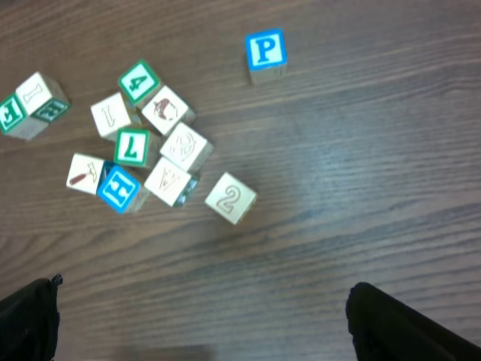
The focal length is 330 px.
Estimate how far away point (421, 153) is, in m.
0.254
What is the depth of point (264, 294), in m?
0.271
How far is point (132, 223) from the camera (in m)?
0.301
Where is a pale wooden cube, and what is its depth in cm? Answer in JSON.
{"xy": [231, 197], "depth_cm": 25.3}
